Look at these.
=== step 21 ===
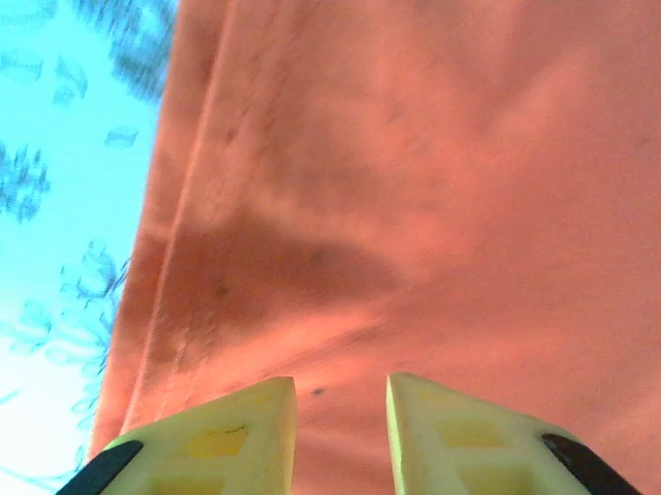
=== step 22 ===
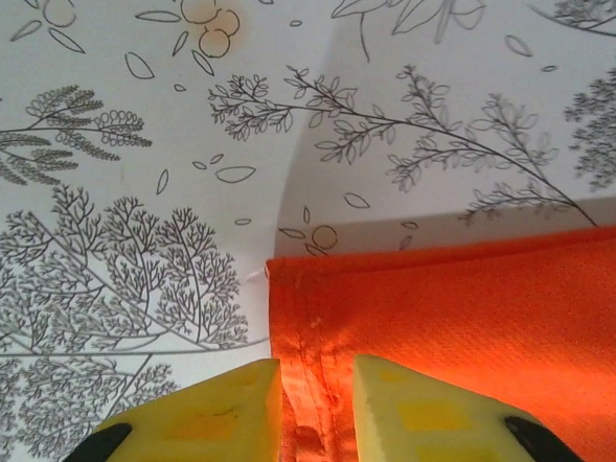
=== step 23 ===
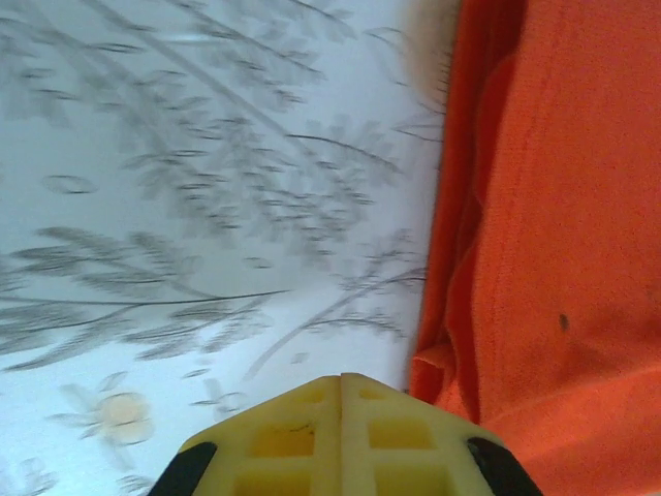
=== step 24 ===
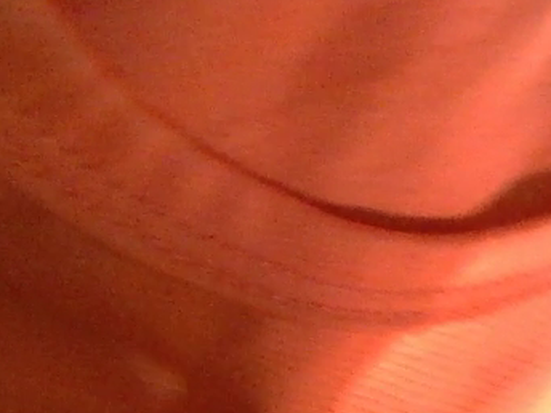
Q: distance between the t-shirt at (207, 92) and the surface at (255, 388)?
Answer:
0.047 m
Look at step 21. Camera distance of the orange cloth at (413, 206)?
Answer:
0.116 m
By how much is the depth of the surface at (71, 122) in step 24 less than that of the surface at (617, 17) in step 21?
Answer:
0.033 m
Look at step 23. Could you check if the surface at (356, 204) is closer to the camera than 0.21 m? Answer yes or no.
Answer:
yes
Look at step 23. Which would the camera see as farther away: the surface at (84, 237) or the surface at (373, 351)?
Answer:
the surface at (373, 351)
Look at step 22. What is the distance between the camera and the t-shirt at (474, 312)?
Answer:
0.118 m
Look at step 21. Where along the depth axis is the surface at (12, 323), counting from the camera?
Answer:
0.095 m
